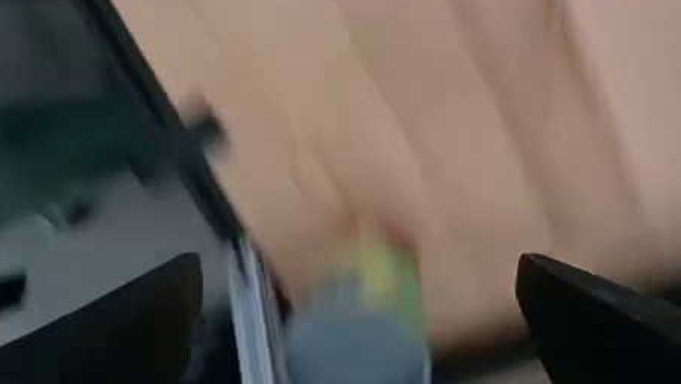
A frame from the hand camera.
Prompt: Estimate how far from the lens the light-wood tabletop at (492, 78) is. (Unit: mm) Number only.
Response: 240

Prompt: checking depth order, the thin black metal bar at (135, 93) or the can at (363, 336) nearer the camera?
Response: can

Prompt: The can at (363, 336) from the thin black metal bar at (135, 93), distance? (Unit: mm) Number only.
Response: 174

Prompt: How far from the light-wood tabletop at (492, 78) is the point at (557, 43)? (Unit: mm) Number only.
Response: 32

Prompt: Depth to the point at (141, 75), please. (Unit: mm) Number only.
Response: 258

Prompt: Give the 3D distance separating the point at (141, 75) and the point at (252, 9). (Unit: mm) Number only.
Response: 71

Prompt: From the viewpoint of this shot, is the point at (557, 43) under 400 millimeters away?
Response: yep

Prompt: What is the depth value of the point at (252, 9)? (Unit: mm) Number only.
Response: 240

